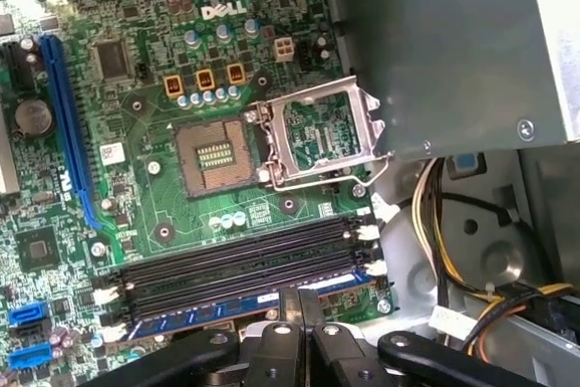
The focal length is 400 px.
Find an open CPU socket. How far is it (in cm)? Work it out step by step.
Pixel: (215, 154)
Opposite edges: (206, 121), (222, 190)
Apparent size = √((222 - 206)² + (190 - 121)²) = 71 px
Real size ≈ 4.1 cm
Depth = focal length · real size / apparent size = 400 · 4.1 / 71 = 23.1 cm
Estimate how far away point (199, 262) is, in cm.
22.9
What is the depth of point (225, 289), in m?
0.23
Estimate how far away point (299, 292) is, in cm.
16.4
